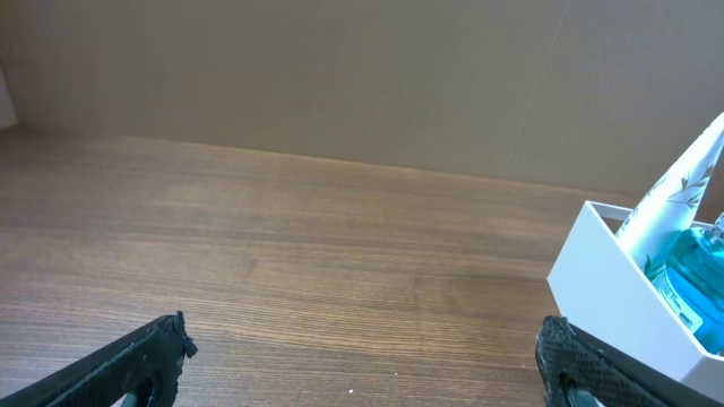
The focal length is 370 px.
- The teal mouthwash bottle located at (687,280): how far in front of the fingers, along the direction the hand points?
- About 13.2 centimetres
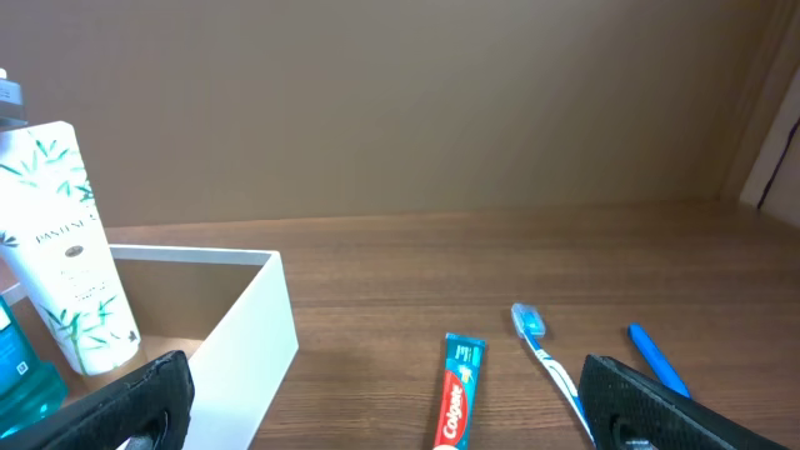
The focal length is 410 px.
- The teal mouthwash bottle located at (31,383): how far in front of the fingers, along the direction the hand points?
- About 11.6 centimetres
